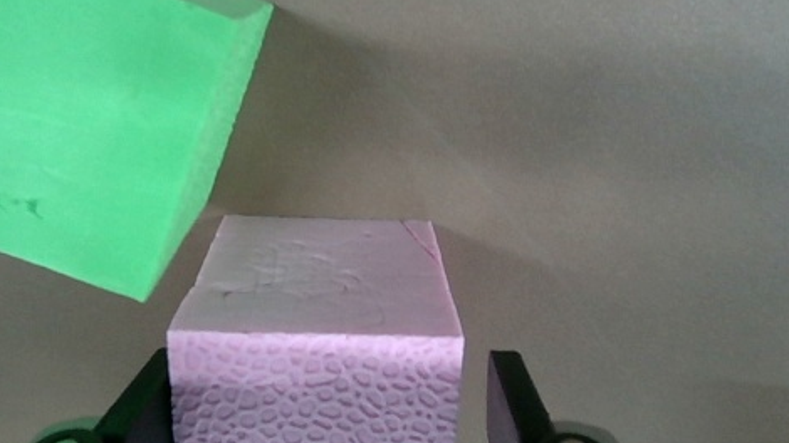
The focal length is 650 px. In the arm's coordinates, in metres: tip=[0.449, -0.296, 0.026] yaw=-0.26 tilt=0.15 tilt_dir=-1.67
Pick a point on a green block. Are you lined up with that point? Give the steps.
Green block: pixel (44, 138)
Where the gripper would land: (337, 398)
Gap right in the picture ≈ -0.050 m
Gap up in the picture ≈ 0.075 m
Picture right, in the arm's axes = (cos(yaw), sin(yaw)) = (cos(-0.26), sin(-0.26)) = (0.966, -0.257)
Picture up, in the arm's axes = (-sin(yaw), cos(yaw)) = (0.257, 0.966)
Move = gap right · picture right + gap up · picture up = -0.050 · (0.966, -0.257) + 0.075 · (0.257, 0.966) = (-0.029, 0.085) m
Goal = tip + move = (0.449, -0.296) + (-0.029, 0.085) = (0.420, -0.211) m
Length of the move = √((-0.029)² + 0.085²) = 0.090 m
Lined up (within 0.02 m)? 0.090 ≥ 0.02, so no
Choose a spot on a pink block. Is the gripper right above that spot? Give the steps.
Pink block: pixel (313, 364)
Where the gripper would land: (337, 398)
Gap right in the picture ≈ -0.003 m
Gap up in the picture ≈ 0.029 m
Picture right, in the arm's axes = (cos(yaw), sin(yaw)) = (cos(-0.26), sin(-0.26)) = (0.966, -0.257)
Picture up, in the arm's axes = (-sin(yaw), cos(yaw)) = (0.257, 0.966)
Move = gap right · picture right + gap up · picture up = -0.003 · (0.966, -0.257) + 0.029 · (0.257, 0.966) = (0.005, 0.029) m
Goal = tip + move = (0.449, -0.296) + (0.005, 0.029) = (0.454, -0.267) m
Length of the move = √(0.005² + 0.029²) = 0.029 m
Lined up (within 0.02 m)? 0.029 ≥ 0.02, so no
